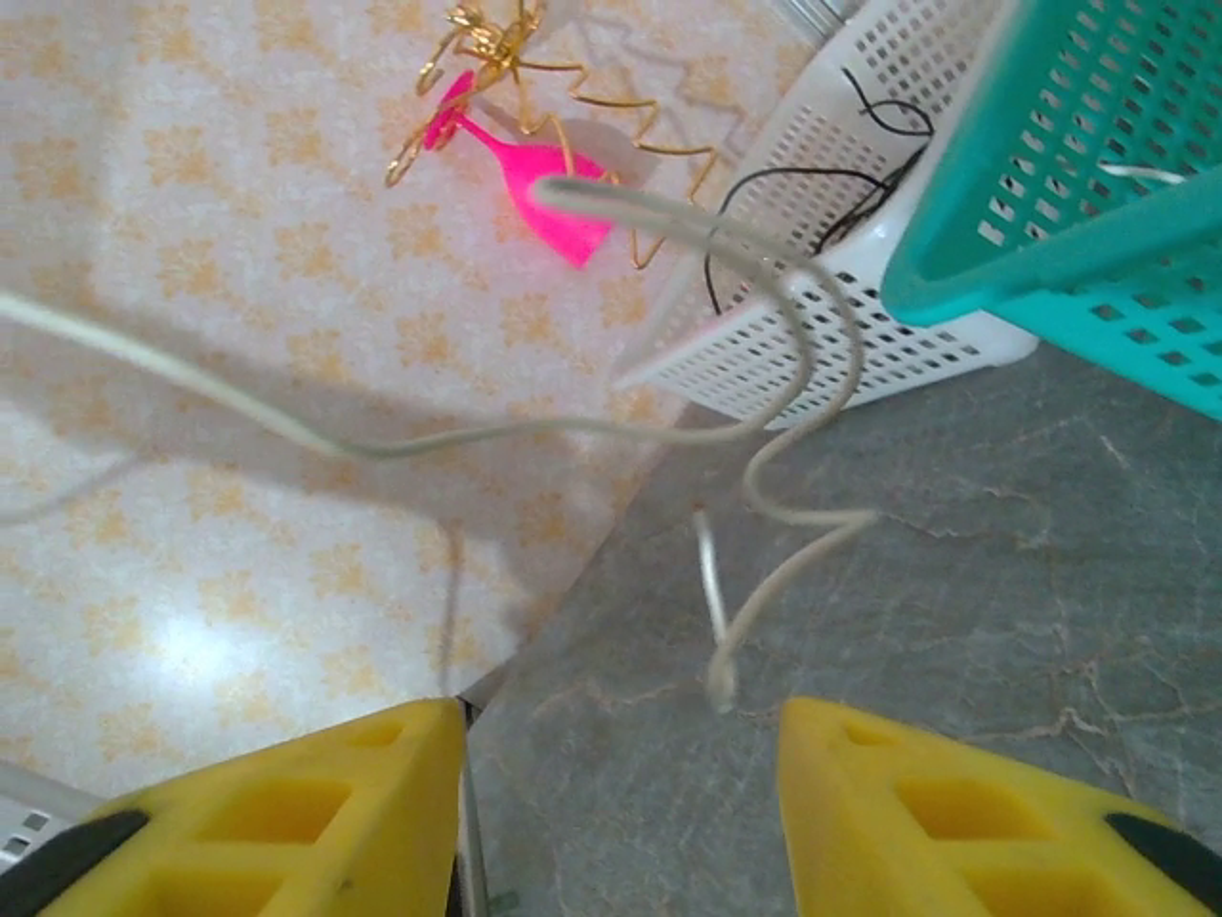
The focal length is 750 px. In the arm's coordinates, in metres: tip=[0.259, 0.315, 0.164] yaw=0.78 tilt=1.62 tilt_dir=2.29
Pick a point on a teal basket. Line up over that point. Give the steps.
Teal basket: at (1100, 262)
Spot straight below the gripper: below the picture
Gap right in the picture: about 0.099 m
Gap up in the picture: about 0.079 m
Picture right, in the arm's axes = (cos(yaw), sin(yaw)) = (cos(0.78), sin(0.78)) = (0.711, 0.703)
Picture up, in the arm's axes = (-sin(yaw), cos(yaw)) = (-0.703, 0.711)
Move = gap right * picture right + gap up * picture up = 0.099 * (0.711, 0.703) + 0.079 * (-0.703, 0.711) = (0.015, 0.126) m
New position = tip + move = (0.259, 0.315) + (0.015, 0.126) = (0.274, 0.441) m
Distance to move = sqrt(0.015^2 + 0.126^2) = 0.127 m
Lined up before the move (within 0.02 m)? 0.127 >= 0.02, so no
